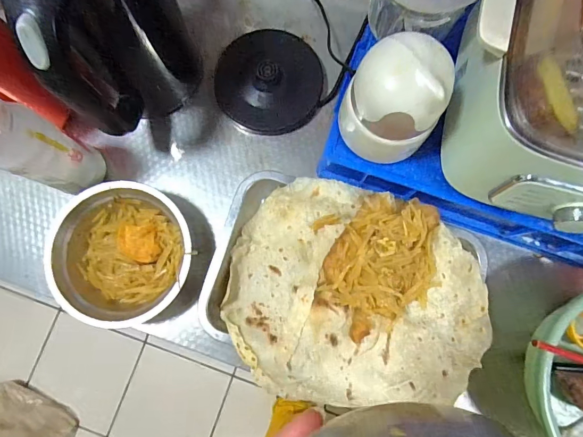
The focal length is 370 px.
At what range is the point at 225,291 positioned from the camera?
0.451 m

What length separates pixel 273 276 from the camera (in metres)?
0.468

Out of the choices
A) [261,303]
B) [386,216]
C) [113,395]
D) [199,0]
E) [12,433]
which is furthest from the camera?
[113,395]

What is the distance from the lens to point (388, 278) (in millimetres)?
410

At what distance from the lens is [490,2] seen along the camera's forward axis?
29.6cm

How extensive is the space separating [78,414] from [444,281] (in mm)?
1285

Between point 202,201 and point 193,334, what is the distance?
0.170 meters

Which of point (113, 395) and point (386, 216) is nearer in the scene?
point (386, 216)

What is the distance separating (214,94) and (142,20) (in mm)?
130

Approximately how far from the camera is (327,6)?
537 millimetres

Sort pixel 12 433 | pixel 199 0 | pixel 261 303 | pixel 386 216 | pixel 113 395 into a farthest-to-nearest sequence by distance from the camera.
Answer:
pixel 113 395, pixel 12 433, pixel 199 0, pixel 261 303, pixel 386 216

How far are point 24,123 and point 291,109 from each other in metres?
0.300

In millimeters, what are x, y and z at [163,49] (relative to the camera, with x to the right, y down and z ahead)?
(-154, -203, 443)

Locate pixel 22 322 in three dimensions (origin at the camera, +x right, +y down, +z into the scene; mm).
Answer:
(-927, 358, 1272)

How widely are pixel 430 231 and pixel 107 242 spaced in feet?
1.294

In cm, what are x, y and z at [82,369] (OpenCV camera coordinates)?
(-68.1, 49.3, 120.1)

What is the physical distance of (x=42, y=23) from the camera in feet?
0.915

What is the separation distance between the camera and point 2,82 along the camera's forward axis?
1.304 feet

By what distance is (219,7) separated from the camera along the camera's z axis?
537 mm

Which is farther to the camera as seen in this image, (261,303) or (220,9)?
(220,9)

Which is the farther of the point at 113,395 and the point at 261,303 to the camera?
the point at 113,395

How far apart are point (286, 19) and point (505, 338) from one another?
536mm

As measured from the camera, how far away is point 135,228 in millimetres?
458
